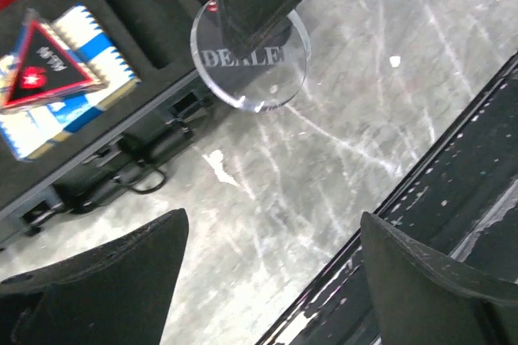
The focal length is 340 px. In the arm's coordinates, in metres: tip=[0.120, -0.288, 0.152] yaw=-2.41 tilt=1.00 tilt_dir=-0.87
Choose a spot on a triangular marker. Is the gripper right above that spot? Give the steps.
Triangular marker: at (51, 75)
Going straight down, the gripper lands at: (273, 218)
Error right in the image ≈ -0.141 m
Error up in the image ≈ 0.087 m
Image right, in the arm's axes = (cos(yaw), sin(yaw)) = (cos(-2.41), sin(-2.41)) = (-0.744, -0.668)
Image up, in the arm's axes = (-sin(yaw), cos(yaw)) = (0.668, -0.744)
Move = error right * image right + error up * image up = -0.141 * (-0.744, -0.668) + 0.087 * (0.668, -0.744) = (0.163, 0.029) m
Goal = tip + move = (0.120, -0.288) + (0.163, 0.029) = (0.283, -0.259) m
Length of the move = sqrt(0.163^2 + 0.029^2) = 0.166 m
Lined up (within 0.02 m)? 0.166 >= 0.02, so no
